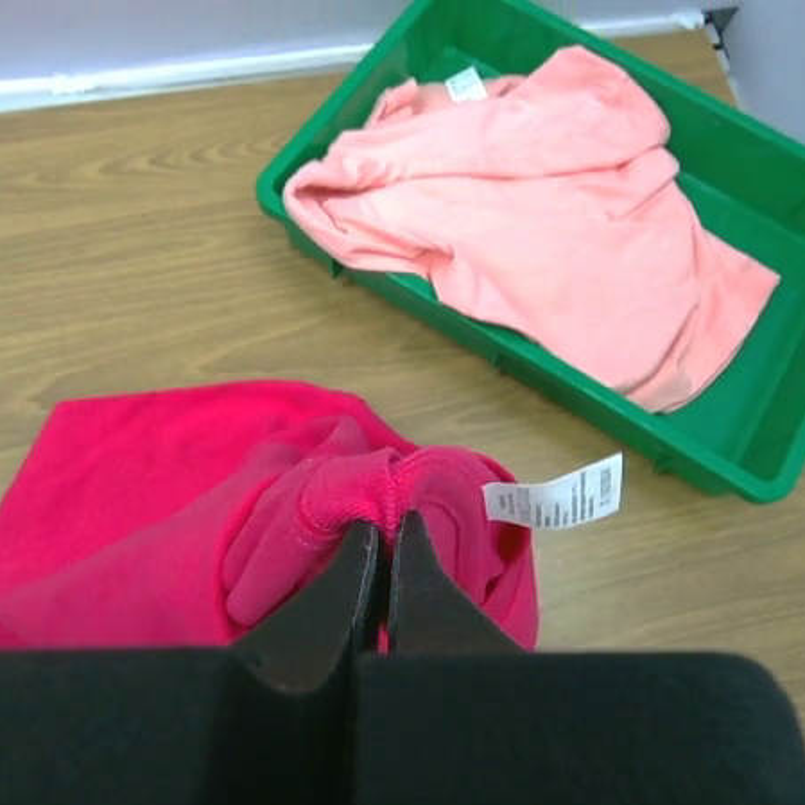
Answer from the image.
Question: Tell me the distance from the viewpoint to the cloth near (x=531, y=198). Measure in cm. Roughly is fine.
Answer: 49 cm

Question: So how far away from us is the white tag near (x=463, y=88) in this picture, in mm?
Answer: 524 mm

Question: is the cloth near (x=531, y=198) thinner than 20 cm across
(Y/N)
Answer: N

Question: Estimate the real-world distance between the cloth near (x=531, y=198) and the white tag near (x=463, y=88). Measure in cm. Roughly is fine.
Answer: 11 cm

